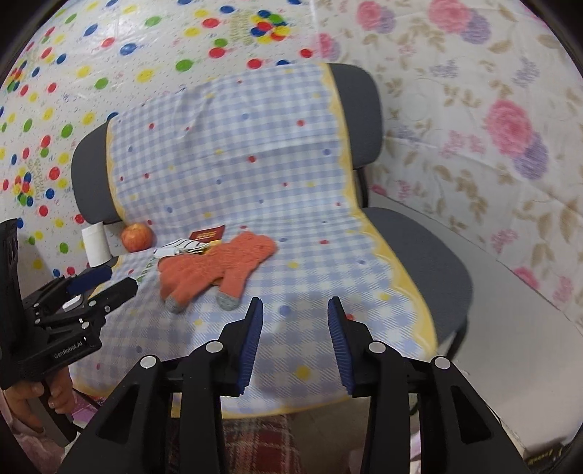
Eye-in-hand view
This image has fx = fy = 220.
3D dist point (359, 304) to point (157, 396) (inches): 9.2
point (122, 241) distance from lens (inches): 16.8
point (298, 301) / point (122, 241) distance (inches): 17.9
